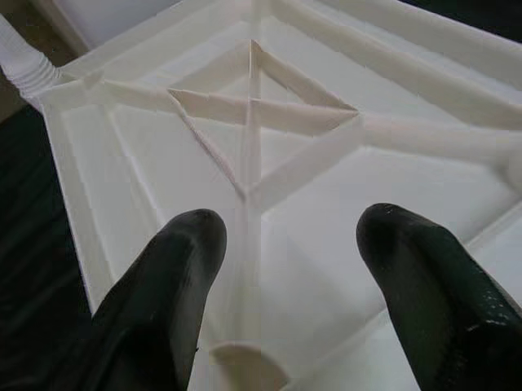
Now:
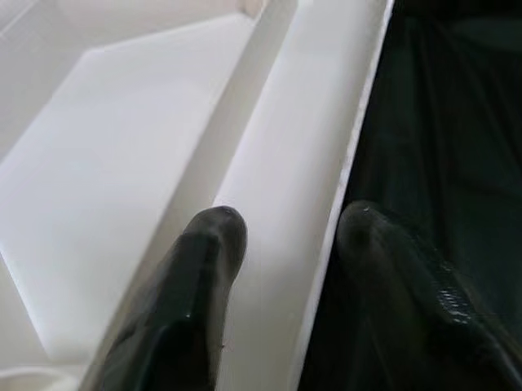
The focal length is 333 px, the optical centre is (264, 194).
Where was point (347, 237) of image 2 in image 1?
on the gripper
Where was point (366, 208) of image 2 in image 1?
on the gripper
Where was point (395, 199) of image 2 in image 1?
out of view
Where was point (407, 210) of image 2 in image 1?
out of view
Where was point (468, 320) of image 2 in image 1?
on the gripper
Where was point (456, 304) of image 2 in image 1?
on the gripper
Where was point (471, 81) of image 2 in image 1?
out of view
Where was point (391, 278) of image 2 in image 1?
on the gripper
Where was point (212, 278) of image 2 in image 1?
on the gripper
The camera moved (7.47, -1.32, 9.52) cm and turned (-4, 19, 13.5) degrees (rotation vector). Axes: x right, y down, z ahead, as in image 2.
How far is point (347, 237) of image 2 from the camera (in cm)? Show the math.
Match in image 1: it moves with the camera, so can't triangulate
Depth by eye ≈ 8.8 cm
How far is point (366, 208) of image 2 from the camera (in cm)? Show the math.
Match in image 1: it moves with the camera, so can't triangulate
Depth by eye ≈ 8.8 cm
